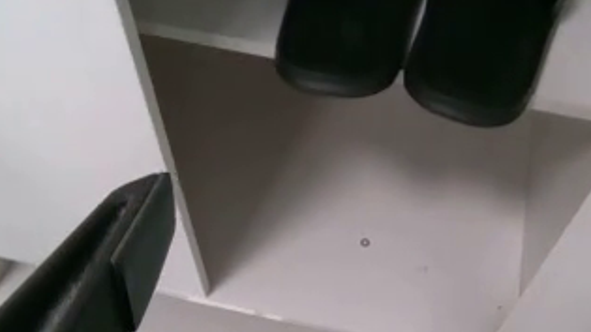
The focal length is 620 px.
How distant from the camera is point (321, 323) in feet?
1.448

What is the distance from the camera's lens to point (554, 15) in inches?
12.59

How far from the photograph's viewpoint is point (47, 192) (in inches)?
16.02

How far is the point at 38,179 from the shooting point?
39.7cm

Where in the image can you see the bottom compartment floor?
(366, 244)
